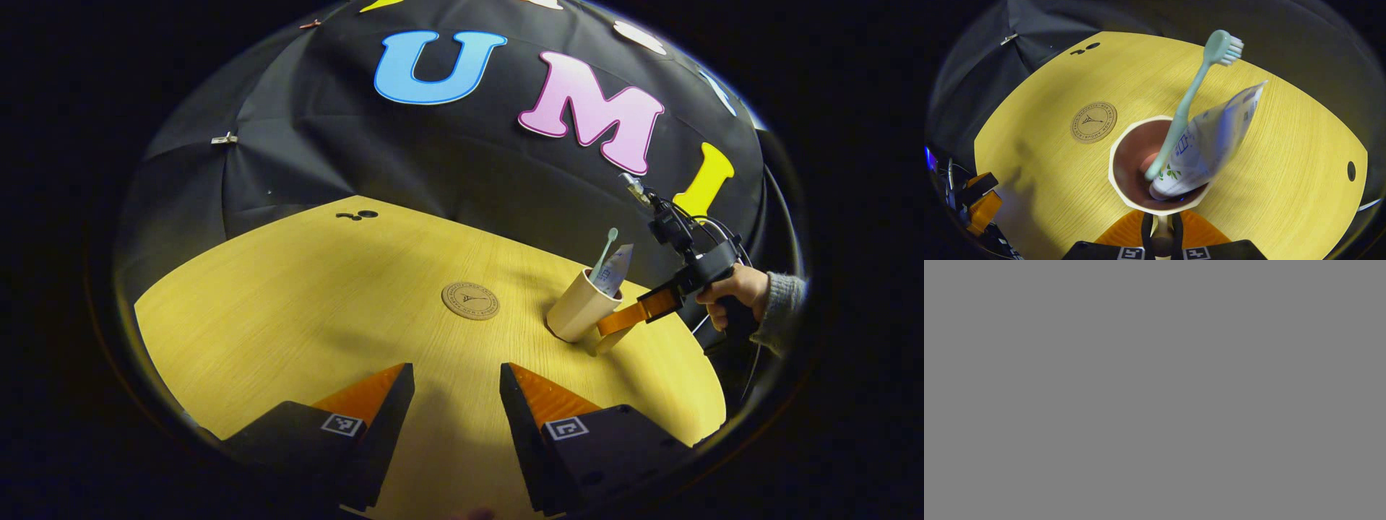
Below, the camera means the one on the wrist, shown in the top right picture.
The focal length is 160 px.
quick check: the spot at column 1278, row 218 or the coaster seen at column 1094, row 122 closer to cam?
The spot at column 1278, row 218 sits closer.

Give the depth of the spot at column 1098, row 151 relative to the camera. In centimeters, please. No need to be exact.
About 24 cm from the camera.

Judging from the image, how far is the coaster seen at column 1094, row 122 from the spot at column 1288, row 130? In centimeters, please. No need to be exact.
Approximately 37 cm.

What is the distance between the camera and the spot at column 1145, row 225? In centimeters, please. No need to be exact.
Looks like 9 cm.

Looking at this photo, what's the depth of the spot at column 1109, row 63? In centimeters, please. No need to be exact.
I'd say 40 cm.

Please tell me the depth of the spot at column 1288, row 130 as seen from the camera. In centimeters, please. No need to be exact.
Looks like 22 cm.

